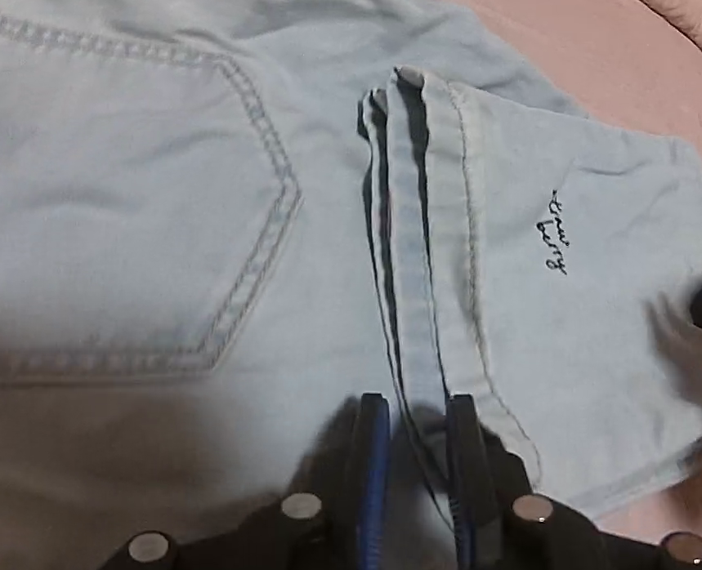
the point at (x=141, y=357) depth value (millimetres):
101
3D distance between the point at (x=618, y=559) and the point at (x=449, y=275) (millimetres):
90
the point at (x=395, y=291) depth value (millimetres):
132
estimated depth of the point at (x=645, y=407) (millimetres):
158
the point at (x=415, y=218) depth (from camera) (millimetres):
140
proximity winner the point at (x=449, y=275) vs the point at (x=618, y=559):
point at (x=618, y=559)
